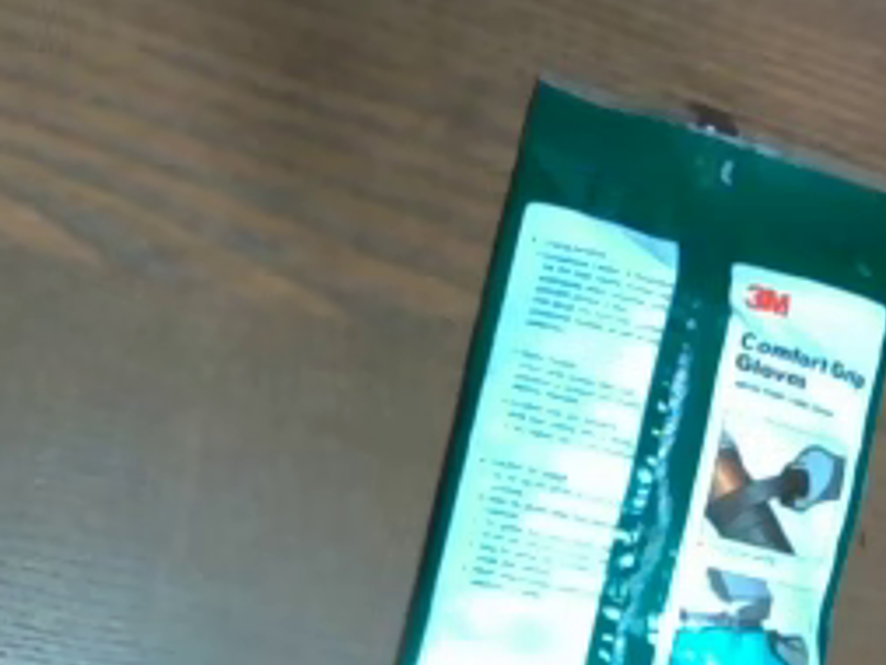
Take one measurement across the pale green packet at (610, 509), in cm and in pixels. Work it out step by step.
Physical span ≈ 13.1 cm
Opposite edges: (445, 470), (840, 565)
Span in the image = √((840 - 445)² + (565 - 470)²) = 406 px
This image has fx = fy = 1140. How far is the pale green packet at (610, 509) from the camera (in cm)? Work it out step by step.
Distance = focal length · physical span / span in the image = 1140 · 13.1 / 406 = 36.8 cm
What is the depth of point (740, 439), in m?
0.362
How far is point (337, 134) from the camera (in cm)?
36.0
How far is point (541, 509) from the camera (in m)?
0.346
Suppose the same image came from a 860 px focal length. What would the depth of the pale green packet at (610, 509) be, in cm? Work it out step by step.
Distance = focal length · physical span / span in the image = 860 · 13.1 / 406 = 27.7 cm
